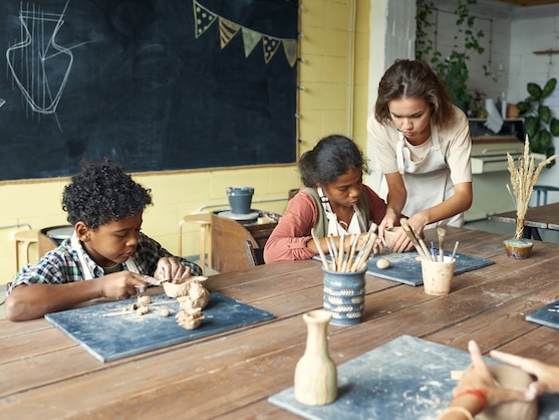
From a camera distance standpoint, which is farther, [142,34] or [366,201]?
[142,34]

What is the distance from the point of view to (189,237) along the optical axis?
5208 mm

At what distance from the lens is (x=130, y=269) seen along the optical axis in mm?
2091

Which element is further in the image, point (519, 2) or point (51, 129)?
point (519, 2)

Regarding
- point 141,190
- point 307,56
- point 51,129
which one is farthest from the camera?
point 307,56

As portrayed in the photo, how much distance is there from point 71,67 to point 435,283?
3407 millimetres

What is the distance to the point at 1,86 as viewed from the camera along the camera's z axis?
4.14m

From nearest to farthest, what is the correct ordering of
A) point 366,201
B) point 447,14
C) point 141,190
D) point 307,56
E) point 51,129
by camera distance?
1. point 141,190
2. point 366,201
3. point 51,129
4. point 307,56
5. point 447,14

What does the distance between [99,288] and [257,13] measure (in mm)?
3999

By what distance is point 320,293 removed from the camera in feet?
6.26

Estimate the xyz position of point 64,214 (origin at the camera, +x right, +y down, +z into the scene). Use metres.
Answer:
(-1.54, 0.03, 4.50)

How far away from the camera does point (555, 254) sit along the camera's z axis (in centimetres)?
247

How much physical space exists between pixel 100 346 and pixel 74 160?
132 inches

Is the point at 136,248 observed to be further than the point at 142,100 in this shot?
No

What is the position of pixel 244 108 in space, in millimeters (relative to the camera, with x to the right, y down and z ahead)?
(-300, -871, 5324)

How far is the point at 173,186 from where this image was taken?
5.00 meters

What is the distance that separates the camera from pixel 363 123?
622 cm

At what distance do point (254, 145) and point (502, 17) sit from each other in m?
4.50

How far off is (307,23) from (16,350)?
4.72 metres

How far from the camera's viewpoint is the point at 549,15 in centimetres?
778

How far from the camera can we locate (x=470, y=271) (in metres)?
2.19

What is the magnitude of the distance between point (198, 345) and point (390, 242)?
46.2 inches

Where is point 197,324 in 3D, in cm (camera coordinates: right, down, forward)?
(-20, 28, 152)
